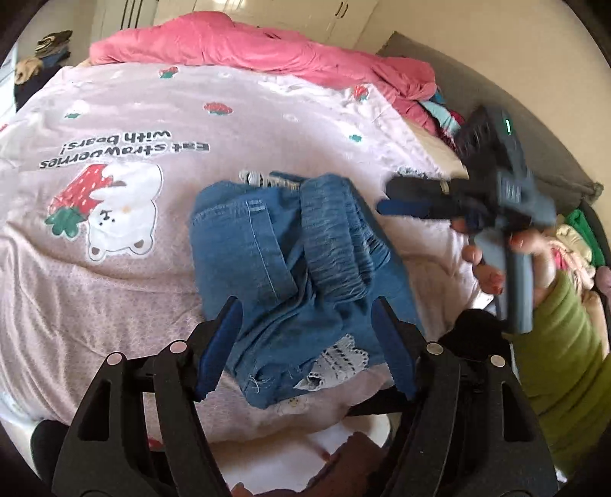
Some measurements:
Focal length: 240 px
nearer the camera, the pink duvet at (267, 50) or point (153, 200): point (153, 200)
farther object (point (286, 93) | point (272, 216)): point (286, 93)
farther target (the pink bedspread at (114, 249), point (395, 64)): point (395, 64)
